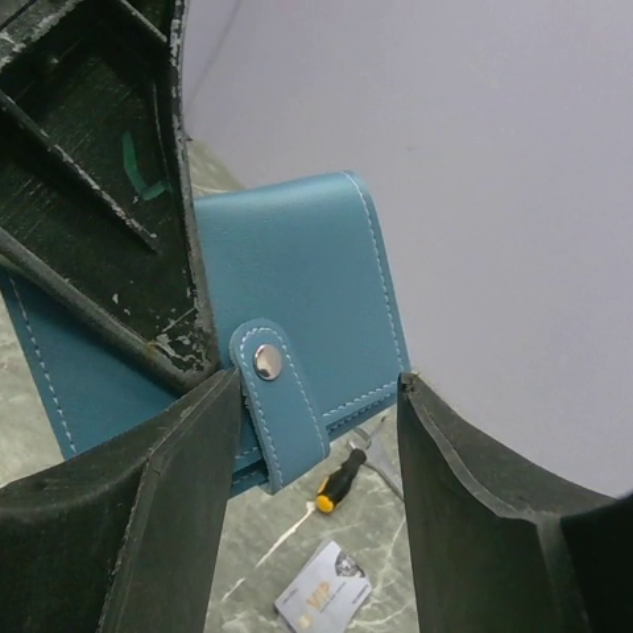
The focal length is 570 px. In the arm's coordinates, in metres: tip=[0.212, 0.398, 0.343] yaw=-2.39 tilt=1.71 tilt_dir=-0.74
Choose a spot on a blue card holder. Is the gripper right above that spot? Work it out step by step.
Blue card holder: pixel (290, 234)
Going straight down, the gripper lands at: (289, 417)
Gap right in the image ~ -0.017 m
Gap up in the image ~ 0.039 m
Image right, in the arm's axes = (cos(yaw), sin(yaw)) = (cos(-2.39), sin(-2.39)) = (-0.731, -0.683)
Image up, in the arm's axes = (-sin(yaw), cos(yaw)) = (0.683, -0.731)
Move = gap right * image right + gap up * image up = -0.017 * (-0.731, -0.683) + 0.039 * (0.683, -0.731) = (0.039, -0.017) m
Target = tip + move = (0.212, 0.398) + (0.039, -0.017) = (0.251, 0.381) m
Length of the move = sqrt(0.039**2 + (-0.017)**2) = 0.043 m
Lined up (within 0.02 m)? 0.043 >= 0.02, so no
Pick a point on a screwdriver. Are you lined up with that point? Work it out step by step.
Screwdriver: pixel (336, 484)
Going straight down, the gripper lands at: (289, 417)
Gap right in the image ~ 0.186 m
Gap up in the image ~ 0.204 m (measured in the arm's xy plane; from this camera angle, the point appears below the landing spot)
Image right, in the arm's axes = (cos(yaw), sin(yaw)) = (cos(-2.39), sin(-2.39)) = (-0.731, -0.683)
Image up, in the arm's axes = (-sin(yaw), cos(yaw)) = (0.683, -0.731)
Move = gap right * image right + gap up * image up = 0.186 * (-0.731, -0.683) + 0.204 * (0.683, -0.731) = (0.003, -0.276) m
Target = tip + move = (0.212, 0.398) + (0.003, -0.276) = (0.215, 0.122) m
Length of the move = sqrt(0.003**2 + (-0.276)**2) = 0.276 m
Lined up (within 0.02 m)? 0.276 >= 0.02, so no
